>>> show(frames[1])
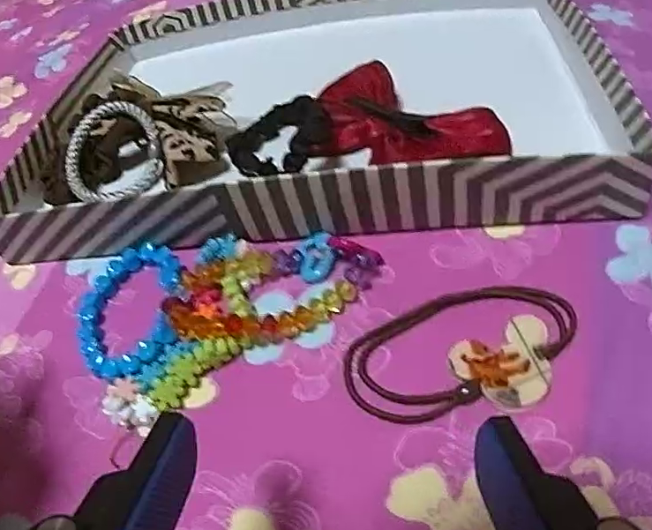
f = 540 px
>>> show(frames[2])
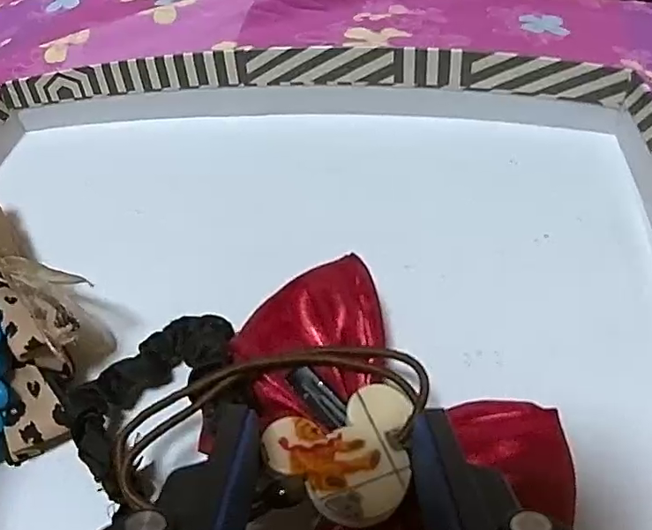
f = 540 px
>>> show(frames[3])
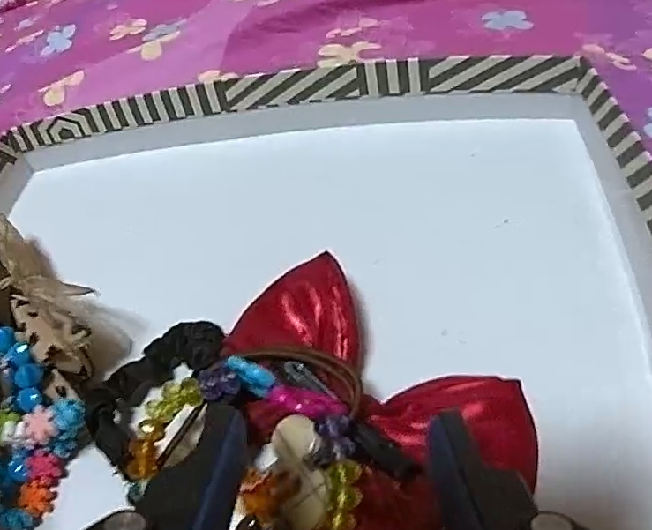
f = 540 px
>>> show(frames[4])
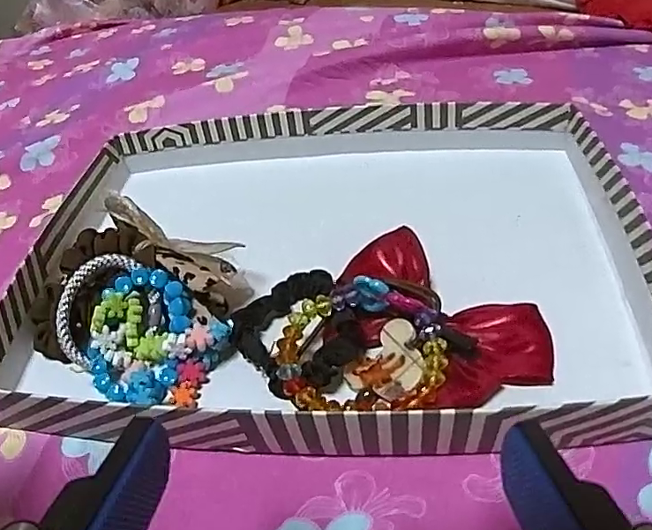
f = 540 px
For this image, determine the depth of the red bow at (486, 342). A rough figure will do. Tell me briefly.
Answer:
About 220 mm from the camera.
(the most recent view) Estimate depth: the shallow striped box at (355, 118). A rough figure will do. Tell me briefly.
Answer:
I'd say 345 mm.
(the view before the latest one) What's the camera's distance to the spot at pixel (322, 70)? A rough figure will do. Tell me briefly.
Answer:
Its depth is about 246 mm.
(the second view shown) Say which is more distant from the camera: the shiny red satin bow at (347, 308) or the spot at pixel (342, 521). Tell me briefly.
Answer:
My answer is the shiny red satin bow at (347, 308).
